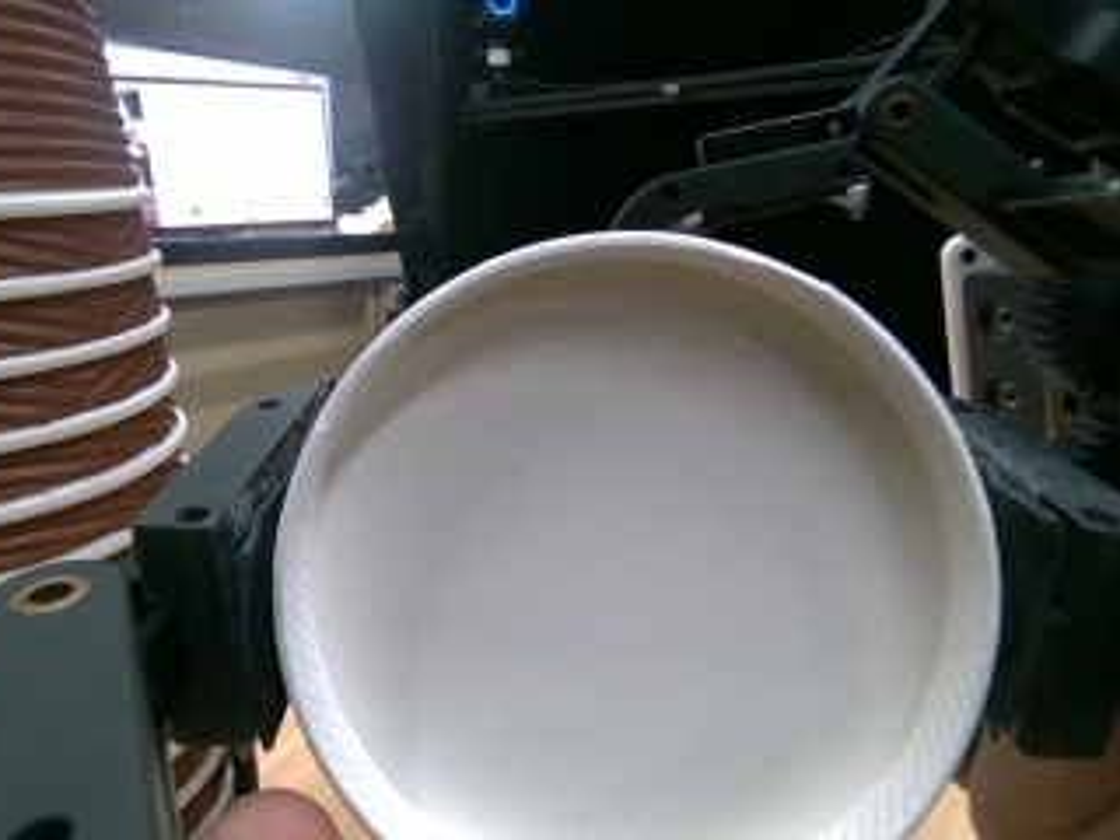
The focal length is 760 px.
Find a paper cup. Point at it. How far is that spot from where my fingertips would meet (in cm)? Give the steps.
Where the fingertips would meet: at (594, 463), depth ~ 11.2 cm
Paper cup: at (635, 586), depth ~ 8.6 cm
Forward = object depth - fingertip depth = 8.6 - 11.2 = -2.6 cm
Right of the fingertips ~ 0.2 cm
Down from the fingertips ~ 1.2 cm
Straight-line distance = sqrt(forward**2 + right**2 + down**2) = sqrt((-2.6)**2 + 0.2**2 + 1.2**2) = 2.9 cm
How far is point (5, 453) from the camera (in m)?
0.14
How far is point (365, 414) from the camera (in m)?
0.09
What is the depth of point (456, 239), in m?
1.54
